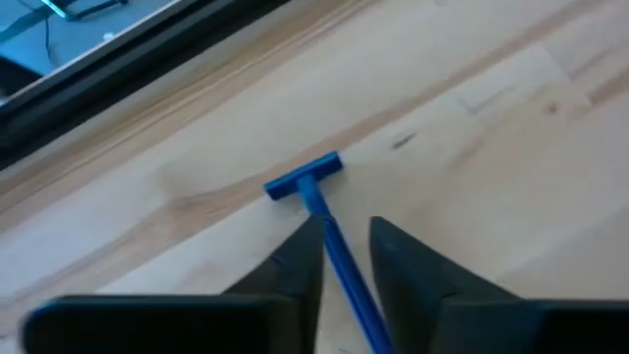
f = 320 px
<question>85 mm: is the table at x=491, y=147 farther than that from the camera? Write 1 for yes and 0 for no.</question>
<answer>1</answer>
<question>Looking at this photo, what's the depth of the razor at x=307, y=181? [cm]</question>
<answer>The depth is 15.2 cm.</answer>
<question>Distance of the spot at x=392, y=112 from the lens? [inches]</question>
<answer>Approximately 6.4 in.</answer>
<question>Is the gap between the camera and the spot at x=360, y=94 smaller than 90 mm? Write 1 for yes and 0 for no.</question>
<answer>0</answer>
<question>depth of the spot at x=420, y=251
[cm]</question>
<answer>Close to 7.8 cm.</answer>
